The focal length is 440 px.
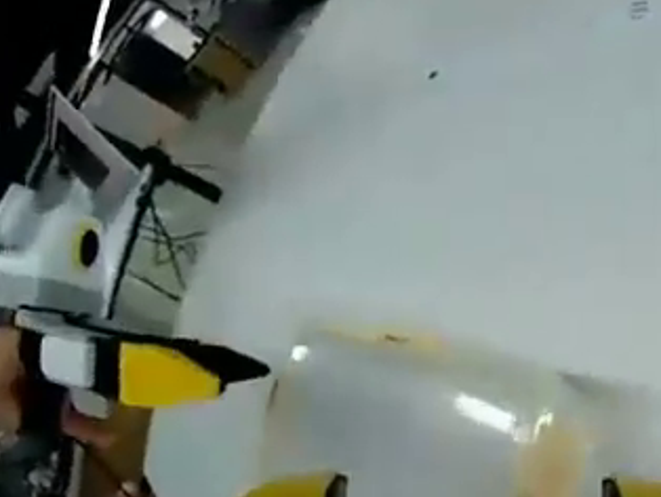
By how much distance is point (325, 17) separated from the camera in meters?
0.886

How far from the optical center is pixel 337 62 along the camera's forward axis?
2.179 ft

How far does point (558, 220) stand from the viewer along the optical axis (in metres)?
0.237

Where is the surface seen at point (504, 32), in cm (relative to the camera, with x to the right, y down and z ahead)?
(14.9, -20.9, 36.4)

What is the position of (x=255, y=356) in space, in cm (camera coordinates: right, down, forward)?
(-8.3, 11.2, 46.3)

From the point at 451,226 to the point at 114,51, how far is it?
625.7 centimetres

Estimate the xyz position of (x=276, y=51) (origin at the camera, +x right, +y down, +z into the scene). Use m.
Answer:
(-0.718, -2.180, 4.679)

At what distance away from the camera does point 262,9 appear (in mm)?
4764

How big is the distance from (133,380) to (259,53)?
547.5 cm

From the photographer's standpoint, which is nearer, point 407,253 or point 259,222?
point 407,253

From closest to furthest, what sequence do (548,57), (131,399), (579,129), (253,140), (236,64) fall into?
(131,399) < (579,129) < (548,57) < (253,140) < (236,64)

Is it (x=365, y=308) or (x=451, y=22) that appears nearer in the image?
(x=365, y=308)

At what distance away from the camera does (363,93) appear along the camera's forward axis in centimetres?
52.7

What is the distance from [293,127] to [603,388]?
581 mm

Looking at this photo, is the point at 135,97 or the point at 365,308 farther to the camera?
the point at 135,97

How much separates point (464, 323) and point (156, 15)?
6.094 m

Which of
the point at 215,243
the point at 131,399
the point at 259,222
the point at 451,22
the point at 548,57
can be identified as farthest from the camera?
the point at 215,243

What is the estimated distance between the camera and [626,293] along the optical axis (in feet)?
0.611

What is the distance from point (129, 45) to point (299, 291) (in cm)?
605.1

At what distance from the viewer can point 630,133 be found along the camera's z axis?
0.717 feet

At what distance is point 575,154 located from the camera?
0.245m

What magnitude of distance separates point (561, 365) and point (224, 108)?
5508mm

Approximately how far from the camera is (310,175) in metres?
0.532
